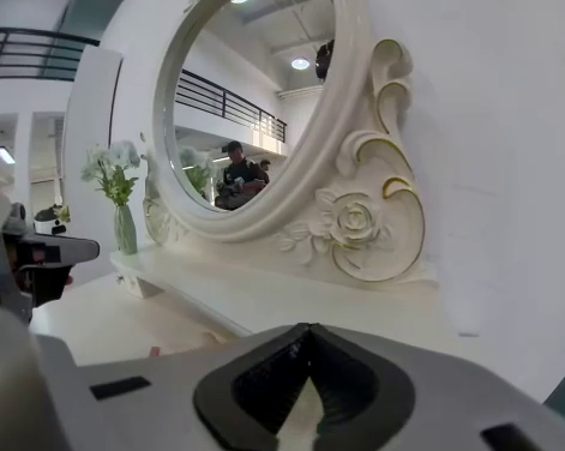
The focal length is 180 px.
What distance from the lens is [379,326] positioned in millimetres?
151

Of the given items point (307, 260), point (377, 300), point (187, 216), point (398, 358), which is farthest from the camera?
point (187, 216)

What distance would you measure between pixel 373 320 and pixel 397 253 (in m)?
0.083

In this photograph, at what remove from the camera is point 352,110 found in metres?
0.179

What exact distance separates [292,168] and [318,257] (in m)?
0.124

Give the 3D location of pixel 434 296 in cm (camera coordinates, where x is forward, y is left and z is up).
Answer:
(16.7, -18.7, -8.9)

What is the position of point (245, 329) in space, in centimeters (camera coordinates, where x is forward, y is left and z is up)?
(16.8, 4.0, -10.5)

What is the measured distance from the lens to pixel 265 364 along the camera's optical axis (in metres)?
0.065

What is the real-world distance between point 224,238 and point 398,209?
0.273m

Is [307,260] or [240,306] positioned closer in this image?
[240,306]

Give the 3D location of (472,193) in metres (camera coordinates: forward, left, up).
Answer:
(0.161, -0.247, 0.047)

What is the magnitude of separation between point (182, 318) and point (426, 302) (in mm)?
405

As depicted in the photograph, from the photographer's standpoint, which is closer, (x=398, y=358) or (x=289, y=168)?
(x=398, y=358)

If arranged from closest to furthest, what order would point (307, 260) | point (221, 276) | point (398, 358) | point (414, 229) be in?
1. point (398, 358)
2. point (414, 229)
3. point (307, 260)
4. point (221, 276)

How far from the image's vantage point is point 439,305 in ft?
0.533

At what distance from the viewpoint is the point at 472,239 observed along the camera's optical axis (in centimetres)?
16.8

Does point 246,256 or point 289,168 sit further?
point 246,256

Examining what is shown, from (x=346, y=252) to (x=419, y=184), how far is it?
0.458 feet

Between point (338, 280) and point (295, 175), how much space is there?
0.152 m

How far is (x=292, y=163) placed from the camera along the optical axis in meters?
0.224

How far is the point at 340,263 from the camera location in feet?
0.733

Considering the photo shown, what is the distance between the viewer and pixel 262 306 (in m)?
0.206

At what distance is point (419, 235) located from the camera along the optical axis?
0.549ft
